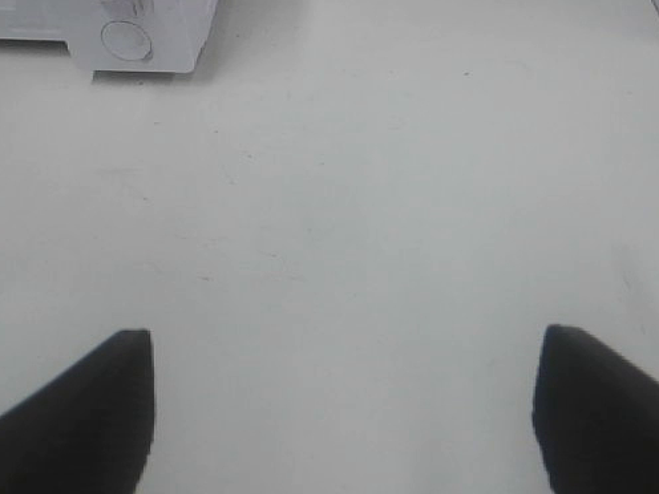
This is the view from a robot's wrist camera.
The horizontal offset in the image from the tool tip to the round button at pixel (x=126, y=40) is 15.4 centimetres left.
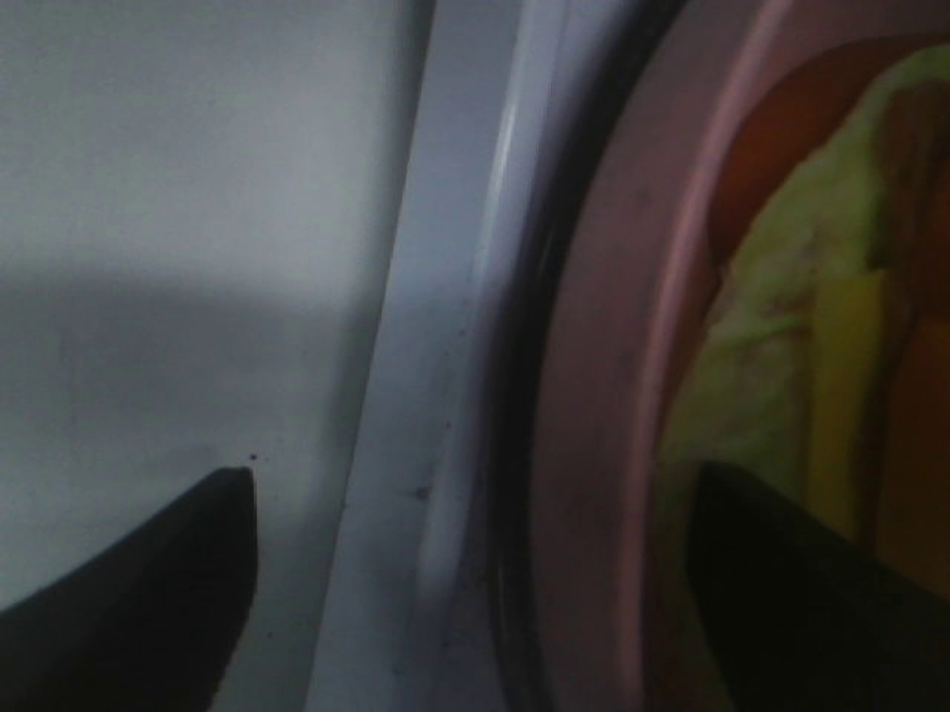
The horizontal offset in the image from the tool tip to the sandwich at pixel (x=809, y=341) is 5.4 centimetres right.
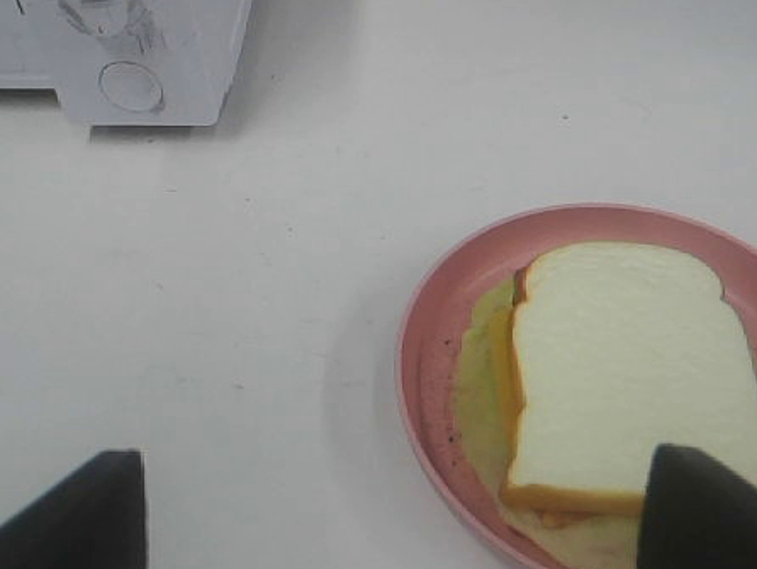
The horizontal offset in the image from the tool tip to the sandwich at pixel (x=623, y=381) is 10.1 centimetres right.
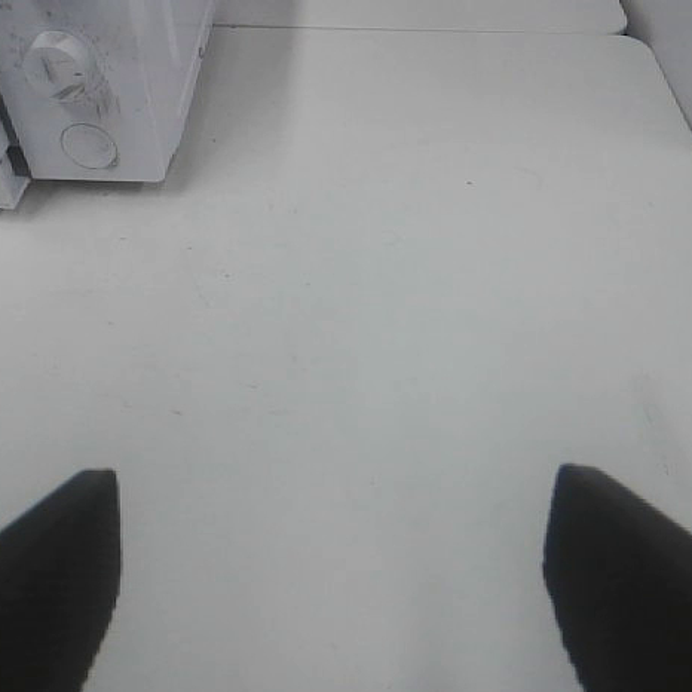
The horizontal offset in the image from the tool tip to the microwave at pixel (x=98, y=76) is 13.6 centimetres left.
